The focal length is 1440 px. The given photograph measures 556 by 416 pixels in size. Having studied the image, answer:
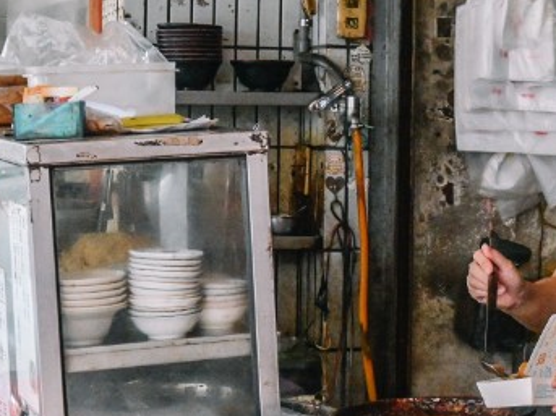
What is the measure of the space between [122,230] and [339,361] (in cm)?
243

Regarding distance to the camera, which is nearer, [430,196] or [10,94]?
[10,94]

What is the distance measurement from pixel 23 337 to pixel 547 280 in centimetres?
112

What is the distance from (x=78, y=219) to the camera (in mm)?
2502

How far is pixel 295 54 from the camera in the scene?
485 cm

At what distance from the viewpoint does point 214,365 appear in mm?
2633

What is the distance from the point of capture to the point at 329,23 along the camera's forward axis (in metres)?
4.83

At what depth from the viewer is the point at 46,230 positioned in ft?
8.00

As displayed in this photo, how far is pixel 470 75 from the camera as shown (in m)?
4.66

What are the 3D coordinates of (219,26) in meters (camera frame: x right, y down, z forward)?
(-0.19, -0.59, 4.79)

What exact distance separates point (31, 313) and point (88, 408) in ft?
0.65

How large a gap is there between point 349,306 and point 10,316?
2.32 metres

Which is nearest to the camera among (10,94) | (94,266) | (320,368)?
(94,266)

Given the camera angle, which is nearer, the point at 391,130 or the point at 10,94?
the point at 10,94

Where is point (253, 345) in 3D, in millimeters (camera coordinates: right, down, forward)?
(-43, 248, 2605)

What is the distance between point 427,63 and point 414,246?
2.02ft

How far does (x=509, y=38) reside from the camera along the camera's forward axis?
4.60m

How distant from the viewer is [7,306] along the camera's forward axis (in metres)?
2.72

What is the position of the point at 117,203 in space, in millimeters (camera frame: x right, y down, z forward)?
(-276, -8, 2541)

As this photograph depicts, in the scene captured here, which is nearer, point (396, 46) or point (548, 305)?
point (548, 305)

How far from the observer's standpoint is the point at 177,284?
101 inches

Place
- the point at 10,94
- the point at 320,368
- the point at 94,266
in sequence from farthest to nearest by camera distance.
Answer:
the point at 320,368 > the point at 10,94 > the point at 94,266

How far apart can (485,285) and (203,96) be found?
2032mm
